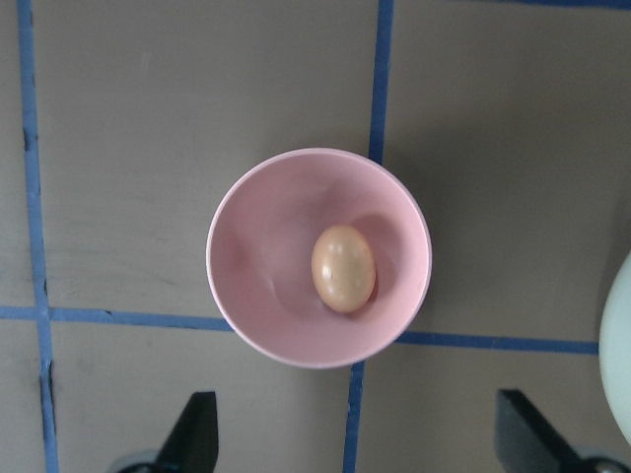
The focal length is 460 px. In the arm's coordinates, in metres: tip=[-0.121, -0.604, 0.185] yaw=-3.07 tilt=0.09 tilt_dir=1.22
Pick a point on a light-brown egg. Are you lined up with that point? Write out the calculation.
Light-brown egg: pixel (342, 261)
Going straight down, the gripper lands at: (344, 289)
Error right in the image ≈ -0.002 m
Error up in the image ≈ 0.018 m
Image right, in the arm's axes = (cos(yaw), sin(yaw)) = (cos(-3.07), sin(-3.07)) = (-0.997, -0.072)
Image up, in the arm's axes = (-sin(yaw), cos(yaw)) = (0.072, -0.997)
Move = error right * image right + error up * image up = -0.002 * (-0.997, -0.072) + 0.018 * (0.072, -0.997) = (0.003, -0.018) m
Target = tip + move = (-0.121, -0.604) + (0.003, -0.018) = (-0.118, -0.622) m
Length of the move = sqrt(0.003^2 + (-0.018)^2) = 0.018 m
Lined up (within 0.02 m)? 0.018 < 0.02, so yes
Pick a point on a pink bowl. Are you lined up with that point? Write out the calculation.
Pink bowl: pixel (270, 219)
Going straight down, the gripper lands at: (344, 289)
Error right in the image ≈ -0.050 m
Error up in the image ≈ 0.043 m
Image right, in the arm's axes = (cos(yaw), sin(yaw)) = (cos(-3.07), sin(-3.07)) = (-0.997, -0.072)
Image up, in the arm's axes = (-sin(yaw), cos(yaw)) = (0.072, -0.997)
Move = error right * image right + error up * image up = -0.050 * (-0.997, -0.072) + 0.043 * (0.072, -0.997) = (0.053, -0.039) m
Target = tip + move = (-0.121, -0.604) + (0.053, -0.039) = (-0.068, -0.643) m
Length of the move = sqrt(0.053^2 + (-0.039)^2) = 0.066 m
Lined up (within 0.02 m)? 0.066 >= 0.02, so no
